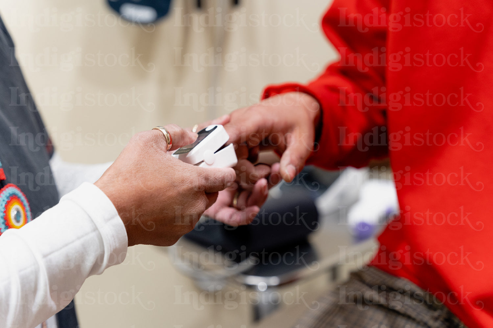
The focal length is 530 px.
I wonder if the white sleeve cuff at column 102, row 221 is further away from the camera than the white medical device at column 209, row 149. No
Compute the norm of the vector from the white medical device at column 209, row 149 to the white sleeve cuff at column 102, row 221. 13.7 centimetres
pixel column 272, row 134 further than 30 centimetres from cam Yes
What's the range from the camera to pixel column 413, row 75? 65.7 centimetres
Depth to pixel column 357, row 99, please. 74.0 centimetres
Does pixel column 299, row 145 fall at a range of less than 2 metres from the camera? Yes
